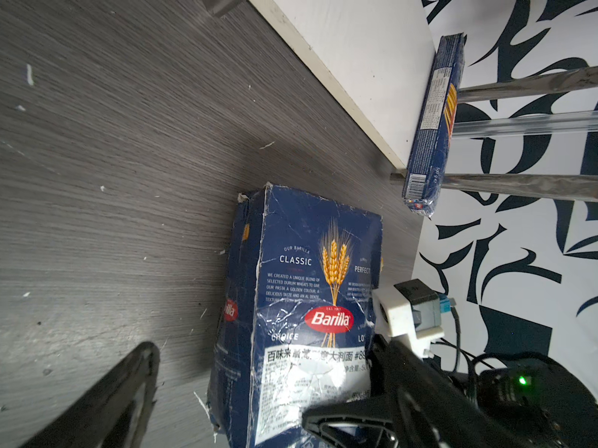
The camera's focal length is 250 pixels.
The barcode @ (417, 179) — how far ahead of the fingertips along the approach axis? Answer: 0.312 m more.
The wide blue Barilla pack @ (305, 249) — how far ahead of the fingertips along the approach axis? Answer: 0.110 m more.
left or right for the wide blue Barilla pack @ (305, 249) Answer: Should be right.
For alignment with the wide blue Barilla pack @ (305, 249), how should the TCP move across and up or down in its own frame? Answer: It's 0.032 m to the right and 0.028 m down in the gripper's frame.
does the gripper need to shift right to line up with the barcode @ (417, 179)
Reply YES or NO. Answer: YES
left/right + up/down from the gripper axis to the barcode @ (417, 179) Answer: Aligning the claw with the barcode @ (417, 179) in the gripper's own frame takes 0.237 m to the right and 0.043 m down.
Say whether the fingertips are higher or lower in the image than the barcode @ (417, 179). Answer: In the image, the fingertips appear lower than the barcode @ (417, 179).
